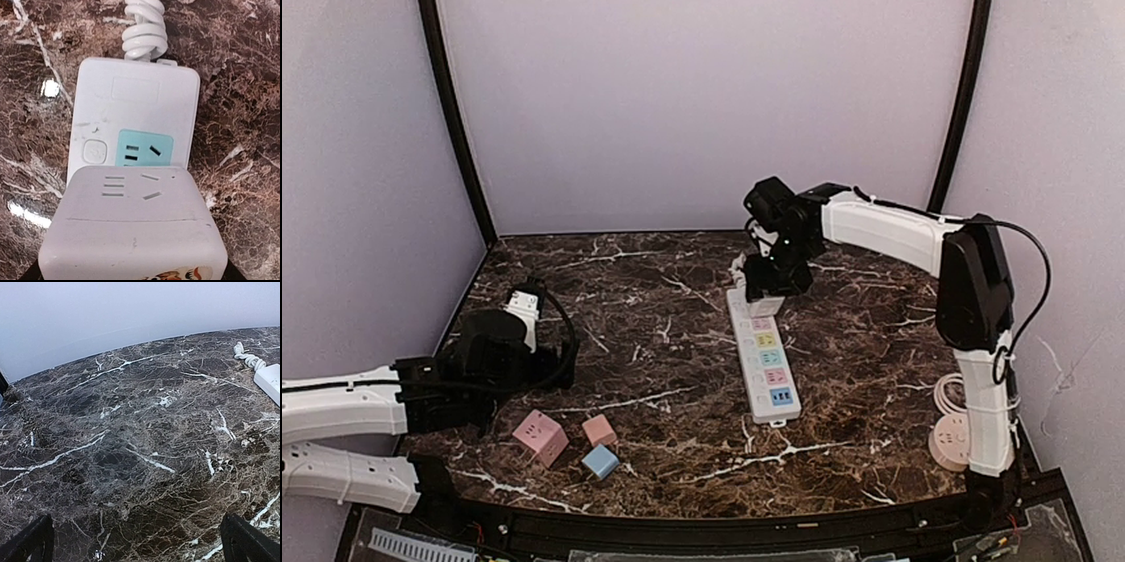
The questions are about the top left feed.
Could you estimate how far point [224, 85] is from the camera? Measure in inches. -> 6.5 in
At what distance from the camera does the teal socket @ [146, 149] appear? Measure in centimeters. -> 14.4 cm
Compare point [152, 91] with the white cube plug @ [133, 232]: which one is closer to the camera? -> the white cube plug @ [133, 232]
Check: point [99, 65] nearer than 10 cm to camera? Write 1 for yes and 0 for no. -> 0
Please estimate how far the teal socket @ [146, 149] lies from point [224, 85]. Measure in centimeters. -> 7.9 cm
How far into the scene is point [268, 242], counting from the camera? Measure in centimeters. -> 17.6 cm
